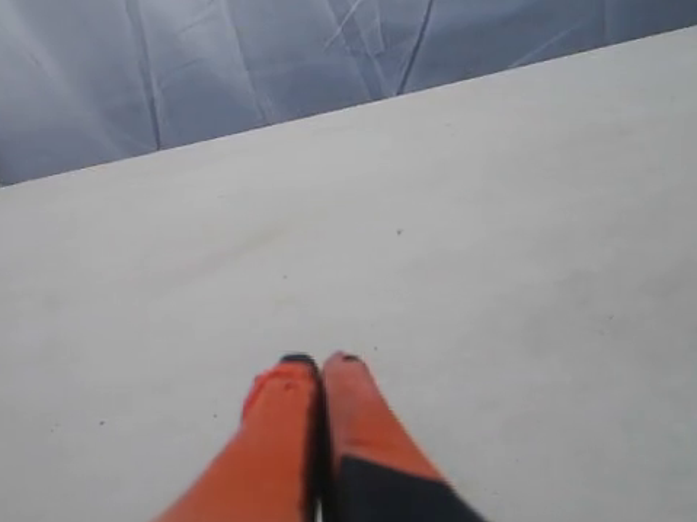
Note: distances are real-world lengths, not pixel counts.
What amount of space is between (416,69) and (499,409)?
0.52m

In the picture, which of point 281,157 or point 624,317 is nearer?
point 624,317

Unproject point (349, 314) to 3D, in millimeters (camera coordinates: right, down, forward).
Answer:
(1, 31, 413)

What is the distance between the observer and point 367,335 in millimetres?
395

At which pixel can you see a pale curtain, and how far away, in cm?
(288, 16), 73.0 cm

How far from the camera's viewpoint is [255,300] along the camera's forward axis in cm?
44.2

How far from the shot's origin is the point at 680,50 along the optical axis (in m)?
0.63

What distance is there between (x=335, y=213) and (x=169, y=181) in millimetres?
172

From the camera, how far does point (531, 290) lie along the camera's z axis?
1.321 ft

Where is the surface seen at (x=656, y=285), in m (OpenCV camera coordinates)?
(0.162, 0.012, 0.389)

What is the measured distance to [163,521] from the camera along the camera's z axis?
0.07 meters

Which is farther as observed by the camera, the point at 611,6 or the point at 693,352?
the point at 611,6

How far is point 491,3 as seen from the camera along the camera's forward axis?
2.453ft

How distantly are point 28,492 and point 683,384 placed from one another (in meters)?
0.31

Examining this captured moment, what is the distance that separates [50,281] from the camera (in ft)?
1.64

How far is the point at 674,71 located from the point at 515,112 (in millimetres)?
135

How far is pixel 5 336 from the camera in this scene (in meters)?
0.46

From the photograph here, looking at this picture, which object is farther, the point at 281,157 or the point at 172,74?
the point at 172,74
